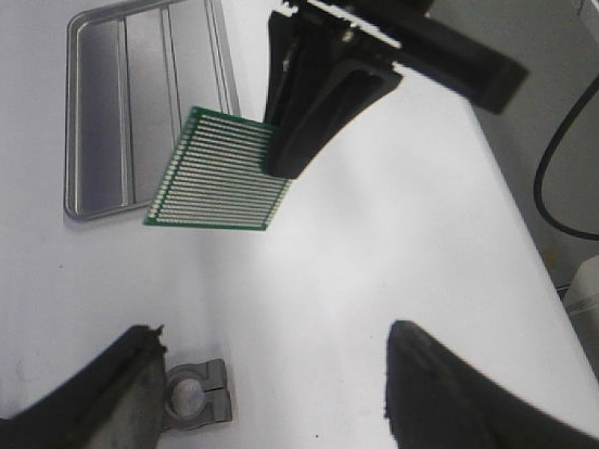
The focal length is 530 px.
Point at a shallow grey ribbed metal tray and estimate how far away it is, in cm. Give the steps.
Pixel: (147, 60)
Opposite edges: (67, 110), (238, 110)
Span in the image = 238 − 67 = 171 px
Actual span ≈ 15.5 cm
Depth = focal length × actual span ÷ span in the image = 530 × 15.5 ÷ 171 = 48.0 cm
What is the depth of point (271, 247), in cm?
38.7
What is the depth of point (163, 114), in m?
0.46
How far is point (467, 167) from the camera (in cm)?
38.6
